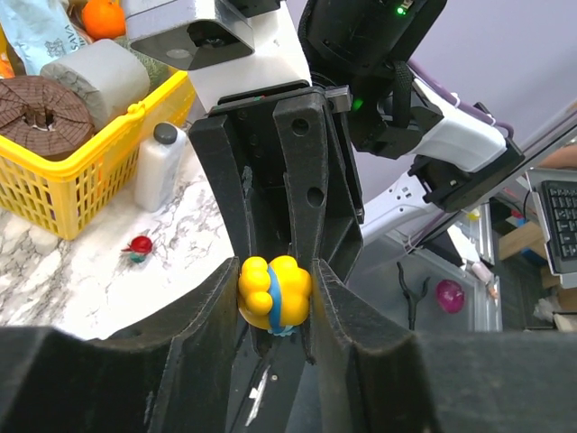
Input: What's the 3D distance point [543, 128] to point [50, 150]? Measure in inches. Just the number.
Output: 27.1
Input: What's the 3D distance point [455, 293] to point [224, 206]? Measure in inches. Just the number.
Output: 30.8
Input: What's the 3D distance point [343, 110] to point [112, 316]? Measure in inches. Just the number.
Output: 20.8
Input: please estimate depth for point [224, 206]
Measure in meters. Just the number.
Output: 0.183
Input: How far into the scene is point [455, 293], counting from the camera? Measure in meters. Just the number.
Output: 0.818
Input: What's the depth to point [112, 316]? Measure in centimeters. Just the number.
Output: 54.8
